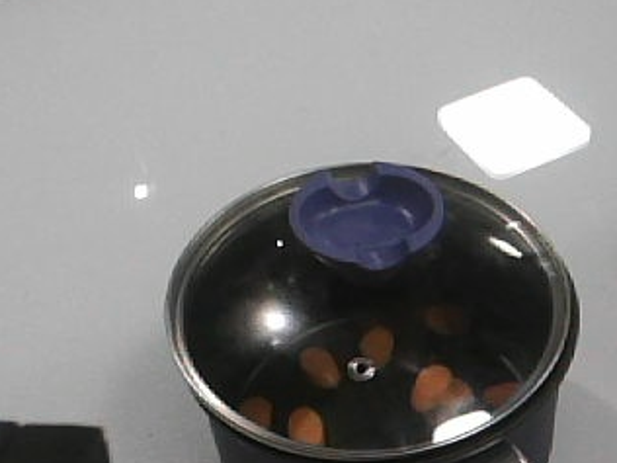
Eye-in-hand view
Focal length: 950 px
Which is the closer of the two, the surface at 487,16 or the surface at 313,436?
The surface at 313,436

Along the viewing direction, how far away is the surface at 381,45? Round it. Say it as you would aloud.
Twenty-nine inches

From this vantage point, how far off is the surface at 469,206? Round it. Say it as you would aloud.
Seventeen inches

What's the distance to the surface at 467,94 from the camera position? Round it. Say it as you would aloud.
Twenty-six inches

